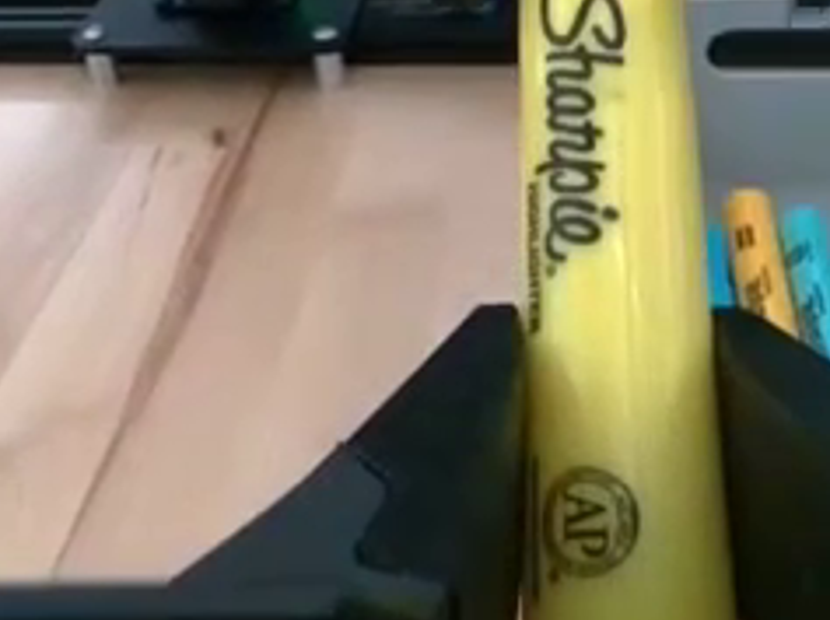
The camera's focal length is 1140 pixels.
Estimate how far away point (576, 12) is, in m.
0.110
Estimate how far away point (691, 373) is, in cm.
9.8
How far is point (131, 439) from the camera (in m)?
0.351
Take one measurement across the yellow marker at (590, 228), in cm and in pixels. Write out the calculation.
True size ~ 1.6 cm
Opposite edges: (527, 234), (701, 220)
Size in the image = sqrt((701 - 527)**2 + (234 - 220)**2) = 175 px
